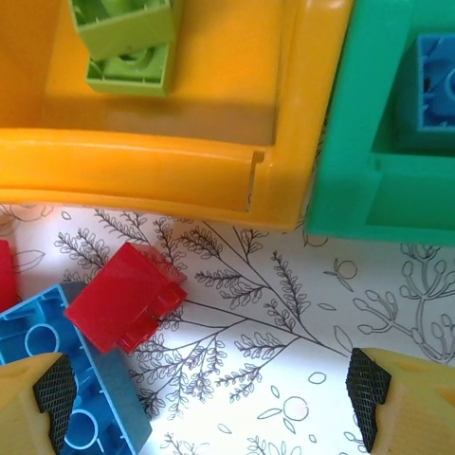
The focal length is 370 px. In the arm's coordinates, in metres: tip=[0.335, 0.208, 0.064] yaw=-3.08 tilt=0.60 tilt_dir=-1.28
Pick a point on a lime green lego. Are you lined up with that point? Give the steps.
Lime green lego: at (129, 39)
Where the gripper would land if it went straight down: (229, 338)
Gap right in the image ≈ -0.029 m
Gap up in the image ≈ 0.105 m
Image right, in the arm's axes = (cos(yaw), sin(yaw)) = (cos(-3.08), sin(-3.08)) = (-0.998, -0.062)
Image up, in the arm's axes = (-sin(yaw), cos(yaw)) = (0.062, -0.998)
Move = gap right · image right + gap up · image up = -0.029 · (-0.998, -0.062) + 0.105 · (0.062, -0.998) = (0.035, -0.103) m
New position = tip + move = (0.335, 0.208) + (0.035, -0.103) = (0.370, 0.105) m
Length of the move = √(0.035² + (-0.103)²) = 0.109 m
Lined up (within 0.02 m)? 0.109 ≥ 0.02, so no
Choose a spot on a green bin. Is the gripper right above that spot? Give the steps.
Green bin: at (346, 142)
Where the gripper would land if it went straight down: (229, 338)
Gap right in the image ≈ 0.034 m
Gap up in the image ≈ 0.054 m
Image right, in the arm's axes = (cos(yaw), sin(yaw)) = (cos(-3.08), sin(-3.08)) = (-0.998, -0.062)
Image up, in the arm's axes = (-sin(yaw), cos(yaw)) = (0.062, -0.998)
Move = gap right · image right + gap up · image up = 0.034 · (-0.998, -0.062) + 0.054 · (0.062, -0.998) = (-0.031, -0.056) m
New position = tip + move = (0.335, 0.208) + (-0.031, -0.056) = (0.304, 0.152) m
Length of the move = √((-0.031)² + (-0.056)²) = 0.064 m
Lined up (within 0.02 m)? 0.064 ≥ 0.02, so no
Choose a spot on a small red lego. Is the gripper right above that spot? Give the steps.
Small red lego: at (123, 297)
Where the gripper would land if it went straight down: (229, 338)
Gap right in the image ≈ -0.030 m
Gap up in the image ≈ 0.017 m
Image right, in the arm's axes = (cos(yaw), sin(yaw)) = (cos(-3.08), sin(-3.08)) = (-0.998, -0.062)
Image up, in the arm's axes = (-sin(yaw), cos(yaw)) = (0.062, -0.998)
Move = gap right · image right + gap up · image up = -0.030 · (-0.998, -0.062) + 0.017 · (0.062, -0.998) = (0.031, -0.015) m
New position = tip + move = (0.335, 0.208) + (0.031, -0.015) = (0.366, 0.193) m
Length of the move = √(0.031² + (-0.015)²) = 0.034 m
Lined up (within 0.02 m)? 0.034 ≥ 0.02, so no
